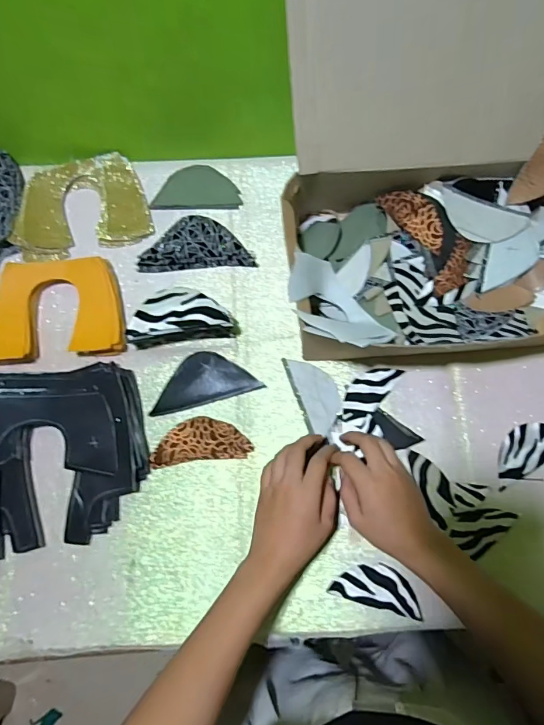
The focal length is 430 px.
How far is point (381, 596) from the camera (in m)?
0.47
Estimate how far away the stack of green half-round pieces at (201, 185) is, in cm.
58.9
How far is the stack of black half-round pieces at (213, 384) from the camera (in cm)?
52.2
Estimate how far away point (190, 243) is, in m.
0.56
